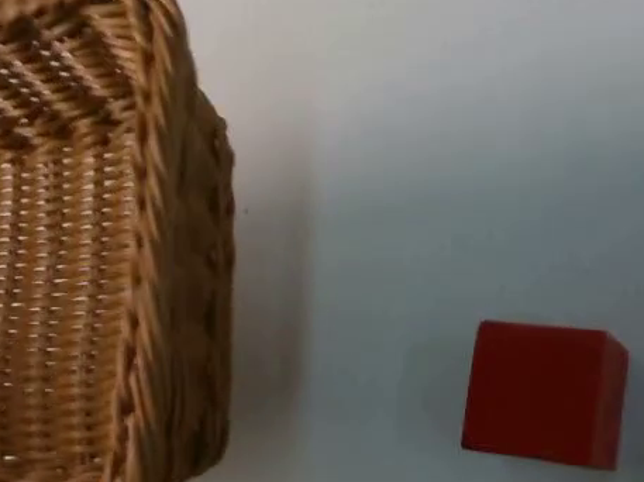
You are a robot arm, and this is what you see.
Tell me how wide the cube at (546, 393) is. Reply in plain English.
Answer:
Maybe 63 millimeters.
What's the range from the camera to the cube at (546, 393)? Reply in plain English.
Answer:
Maybe 322 millimeters.
